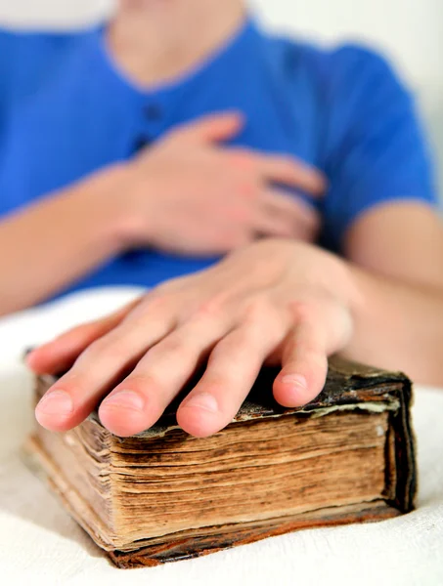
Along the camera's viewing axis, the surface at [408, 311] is 36.4 cm out.
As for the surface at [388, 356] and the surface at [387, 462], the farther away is the surface at [388, 356].
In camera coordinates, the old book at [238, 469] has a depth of 26.1 cm.
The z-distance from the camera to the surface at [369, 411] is 27.0 cm.
